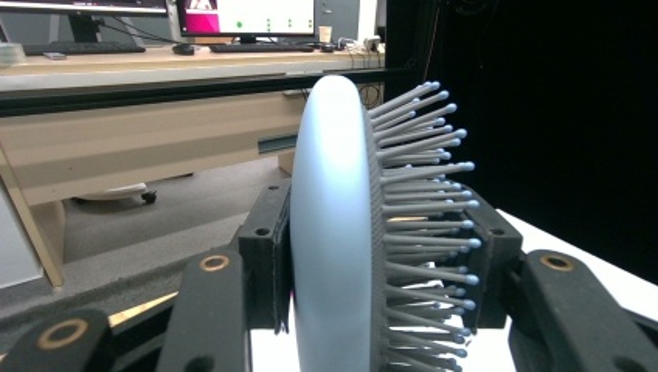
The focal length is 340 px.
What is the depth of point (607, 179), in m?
1.003
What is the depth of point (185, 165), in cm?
128.5
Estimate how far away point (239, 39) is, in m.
1.530
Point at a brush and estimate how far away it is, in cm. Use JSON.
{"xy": [376, 326], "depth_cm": 7.3}
